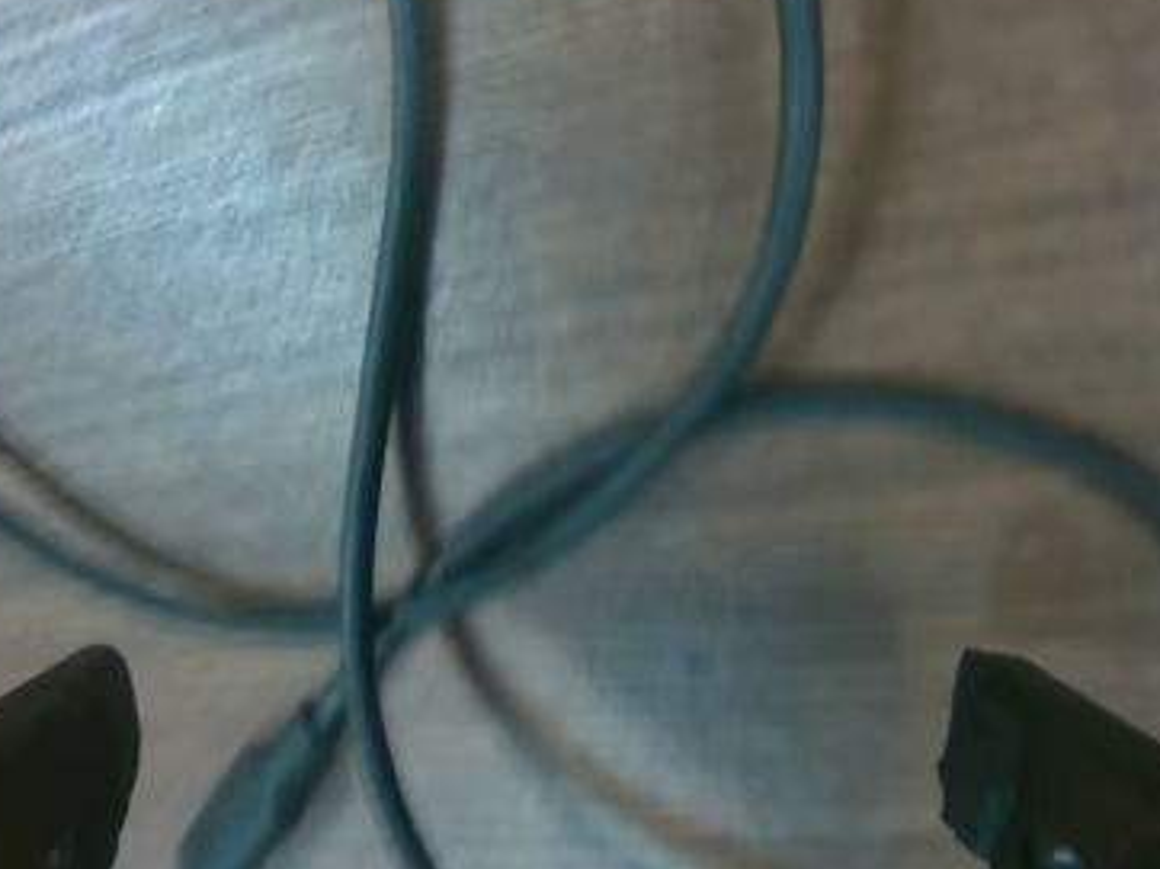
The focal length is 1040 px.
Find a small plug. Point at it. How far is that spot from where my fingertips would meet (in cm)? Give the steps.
Where the fingertips would meet: at (554, 703), depth ≈ 9.5 cm
Small plug: at (251, 816), depth ≈ 14.5 cm
Ahead = object depth - fingertip depth = 14.5 - 9.5 = 5.0 cm
Right of the fingertips ≈ -4.3 cm
Down from the fingertips ≈ 3.5 cm
Distance = sqrt(ahead^2 + right^2 + down^2) = sqrt(5.0^2 + (-4.3)^2 + 3.5^2) = 7.5 cm
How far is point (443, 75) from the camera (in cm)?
11.9
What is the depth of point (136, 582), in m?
0.15
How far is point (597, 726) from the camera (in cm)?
12.5
